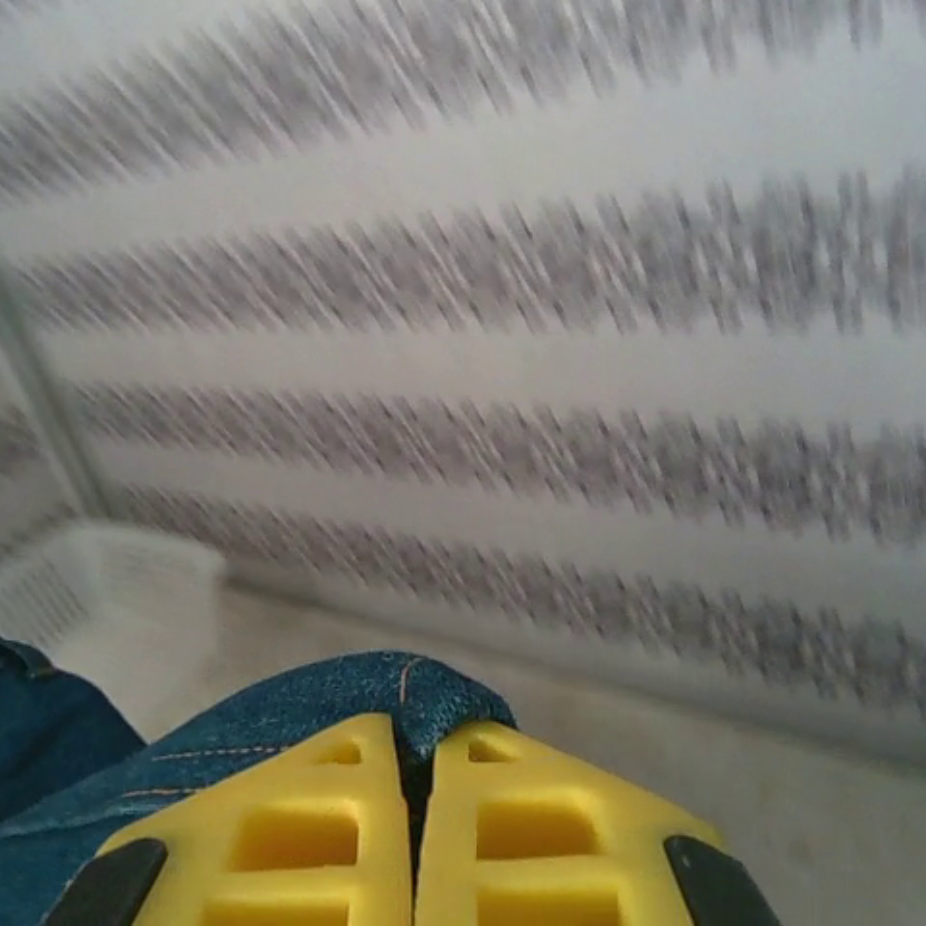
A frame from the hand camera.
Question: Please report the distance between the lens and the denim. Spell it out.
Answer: Thirty-six centimetres

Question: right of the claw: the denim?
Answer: No

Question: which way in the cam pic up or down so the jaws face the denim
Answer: Down

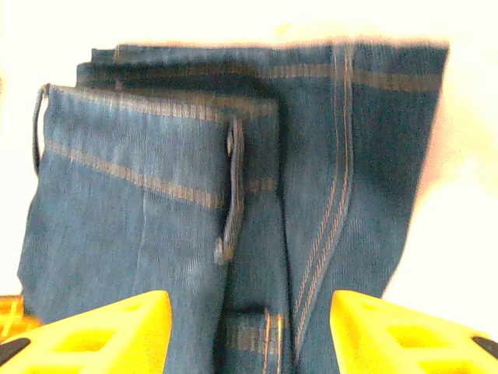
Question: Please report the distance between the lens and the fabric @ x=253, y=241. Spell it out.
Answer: Sixteen centimetres

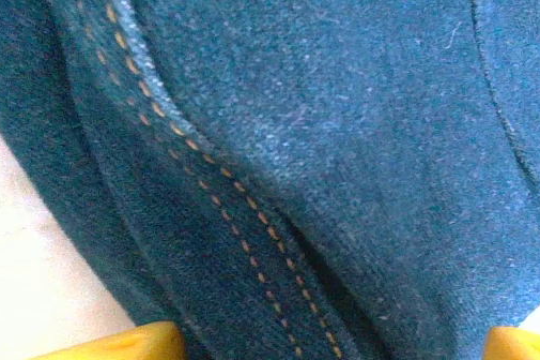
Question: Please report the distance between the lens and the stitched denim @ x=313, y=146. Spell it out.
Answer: Eight centimetres

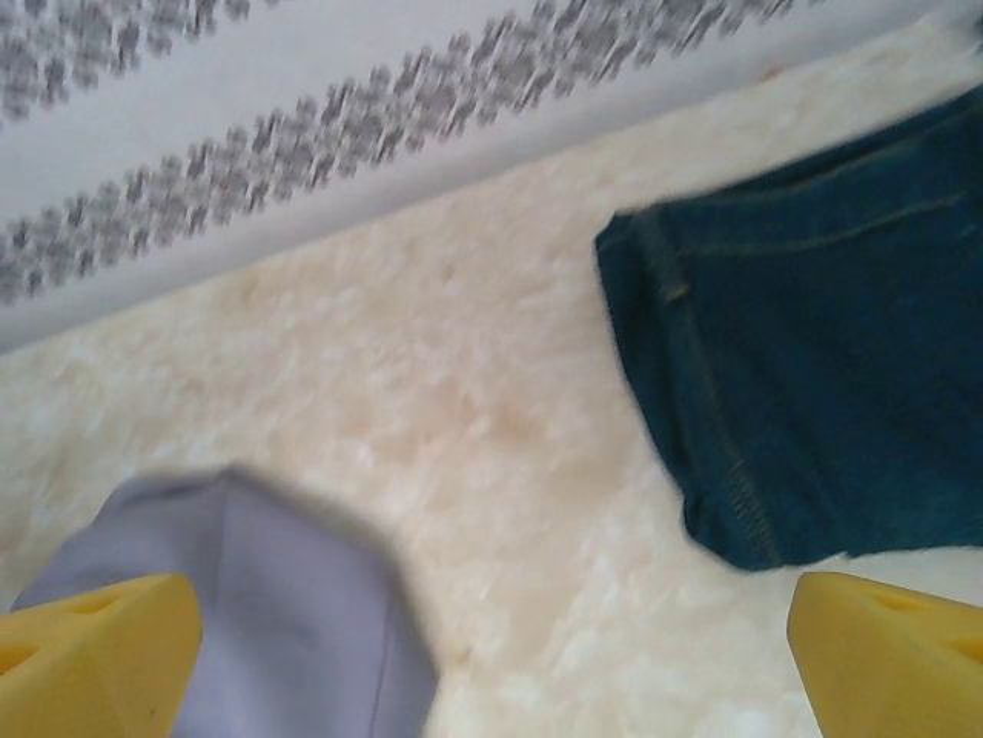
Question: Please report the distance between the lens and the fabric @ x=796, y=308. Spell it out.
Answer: Twenty-nine centimetres

